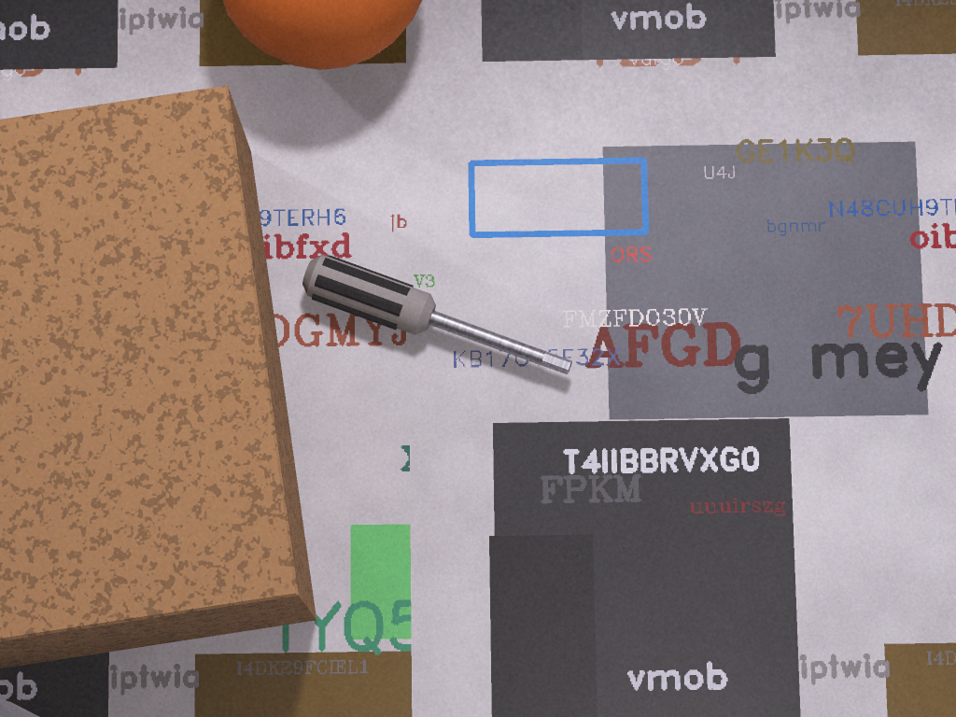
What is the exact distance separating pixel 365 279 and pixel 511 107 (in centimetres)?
8.6

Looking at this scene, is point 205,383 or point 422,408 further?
point 422,408

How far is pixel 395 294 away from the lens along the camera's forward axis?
2.993ft

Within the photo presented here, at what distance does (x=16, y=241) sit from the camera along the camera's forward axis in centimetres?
85.0

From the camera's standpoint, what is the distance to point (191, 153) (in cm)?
85.5

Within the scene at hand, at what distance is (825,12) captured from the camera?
0.947 meters

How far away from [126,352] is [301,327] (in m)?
0.099

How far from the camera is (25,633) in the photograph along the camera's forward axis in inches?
32.48

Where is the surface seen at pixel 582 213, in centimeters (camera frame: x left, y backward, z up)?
(-3.7, -93.4, 5.2)

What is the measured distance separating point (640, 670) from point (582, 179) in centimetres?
17.6

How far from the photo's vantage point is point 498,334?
915 millimetres

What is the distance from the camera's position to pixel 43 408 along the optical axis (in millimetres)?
839

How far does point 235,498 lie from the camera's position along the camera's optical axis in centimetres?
83.3

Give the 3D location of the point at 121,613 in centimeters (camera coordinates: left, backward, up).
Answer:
(11.3, -82.6, -8.1)

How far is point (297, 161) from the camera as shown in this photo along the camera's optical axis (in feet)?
3.080

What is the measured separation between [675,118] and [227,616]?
24.5 centimetres

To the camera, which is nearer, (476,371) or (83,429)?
(83,429)

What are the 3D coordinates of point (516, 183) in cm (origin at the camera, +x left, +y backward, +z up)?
(-1.4, -93.6, 6.3)

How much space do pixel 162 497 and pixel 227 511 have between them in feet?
0.069

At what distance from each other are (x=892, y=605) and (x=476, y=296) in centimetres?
18.1
